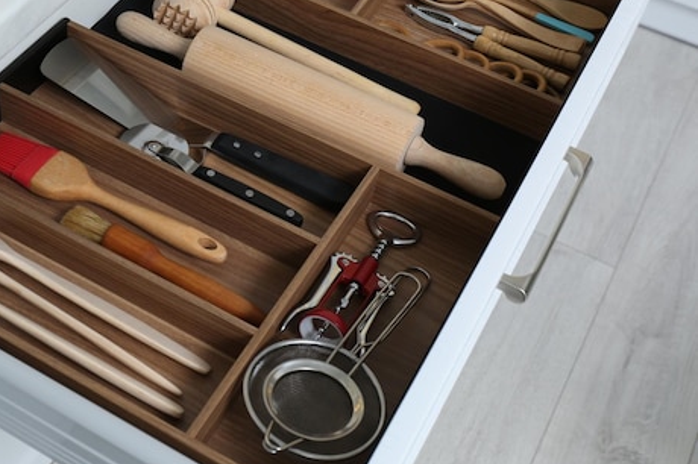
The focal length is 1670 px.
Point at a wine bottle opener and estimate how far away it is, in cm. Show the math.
Pixel: (349, 284)
Edge pixels: (305, 337), (405, 219)
Size in pixels = √((405 − 305)² + (337 − 219)²) = 155 px
Physical size ≈ 12.6 cm
Distance = focal length × physical size ÷ size in pixels = 1670 × 12.6 ÷ 155 = 135.8 cm
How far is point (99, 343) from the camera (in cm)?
129.4
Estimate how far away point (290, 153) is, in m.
1.434
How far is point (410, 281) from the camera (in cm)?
138.7
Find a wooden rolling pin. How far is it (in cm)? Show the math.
Pixel: (308, 100)
Edge pixels: (117, 18), (503, 188)
Size in pixels = √((503 − 117)² + (188 − 18)²) = 422 px
Physical size ≈ 36.2 cm
Distance = focal length × physical size ÷ size in pixels = 1670 × 36.2 ÷ 422 = 143.3 cm
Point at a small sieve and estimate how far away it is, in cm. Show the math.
Pixel: (323, 387)
Edge pixels: (264, 448), (428, 276)
Size in pixels = √((428 − 264)² + (448 − 276)²) = 238 px
Physical size ≈ 18.2 cm
Distance = focal length × physical size ÷ size in pixels = 1670 × 18.2 ÷ 238 = 127.7 cm
